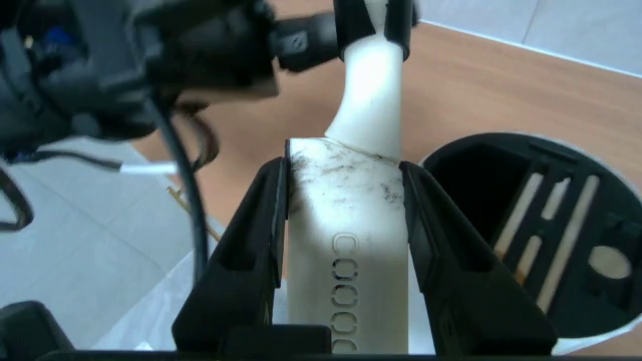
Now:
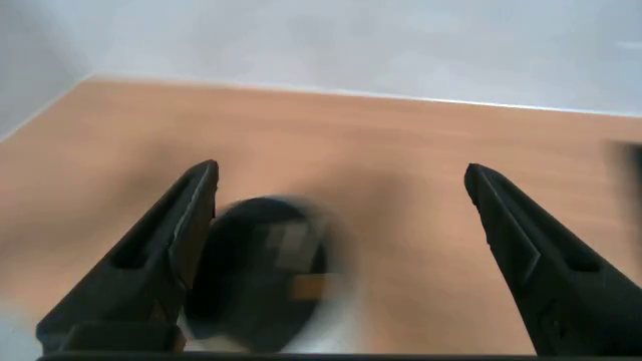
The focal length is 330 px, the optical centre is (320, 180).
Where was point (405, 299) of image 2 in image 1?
hidden
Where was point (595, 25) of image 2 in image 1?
out of view
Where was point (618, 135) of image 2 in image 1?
out of view
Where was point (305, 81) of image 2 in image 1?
[507, 17]
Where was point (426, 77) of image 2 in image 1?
out of view
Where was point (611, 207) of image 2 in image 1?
out of view
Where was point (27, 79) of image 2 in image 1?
out of view
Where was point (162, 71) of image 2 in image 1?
out of view
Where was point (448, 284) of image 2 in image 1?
out of view
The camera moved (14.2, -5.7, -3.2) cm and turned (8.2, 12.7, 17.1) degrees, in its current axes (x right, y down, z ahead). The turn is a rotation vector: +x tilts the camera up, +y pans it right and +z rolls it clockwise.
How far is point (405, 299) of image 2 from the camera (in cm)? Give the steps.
Match in image 1: hidden, so can't triangulate
Depth ≈ 44.3 cm
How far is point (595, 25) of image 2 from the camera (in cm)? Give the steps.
Match in image 1: out of view, so can't triangulate
Depth ≈ 47.4 cm
